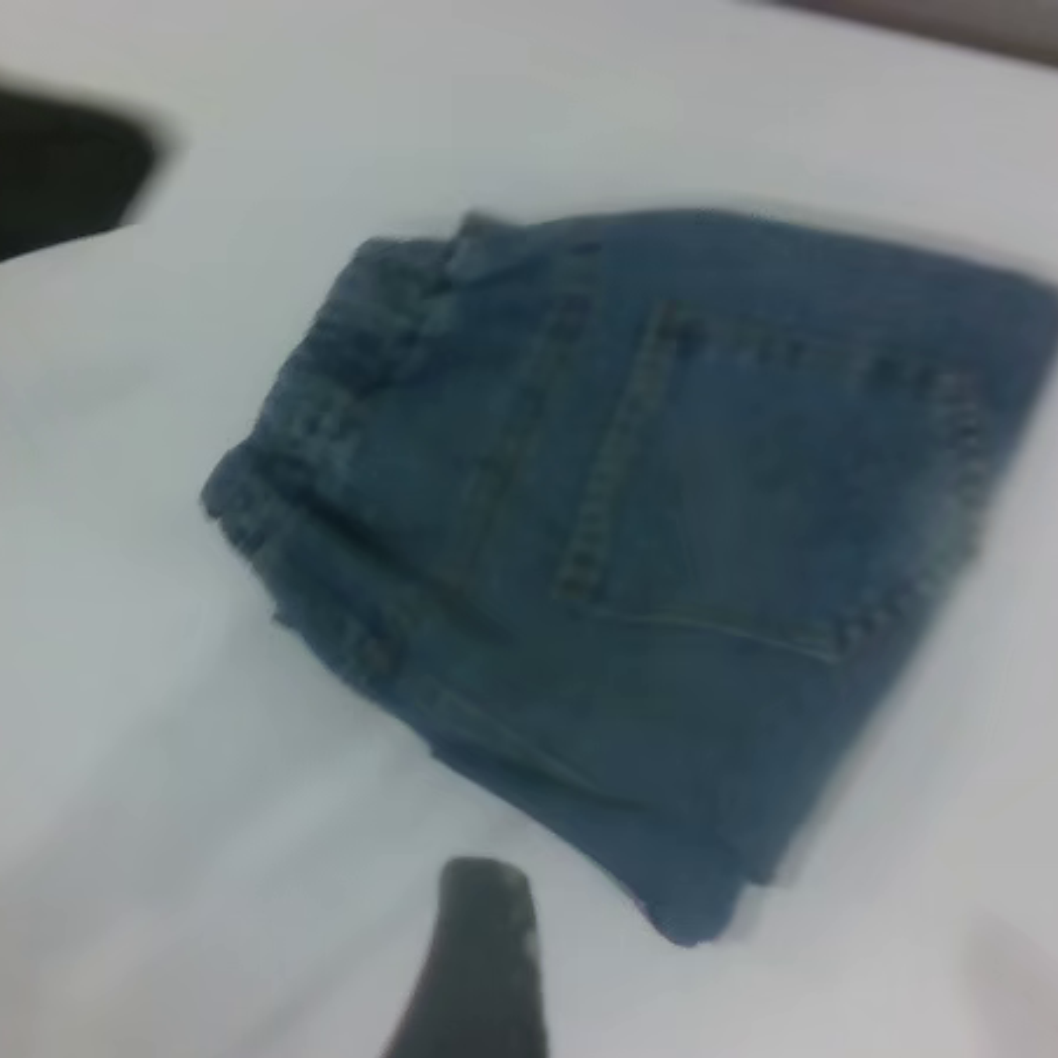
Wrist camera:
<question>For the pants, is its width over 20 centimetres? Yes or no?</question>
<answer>Yes.</answer>
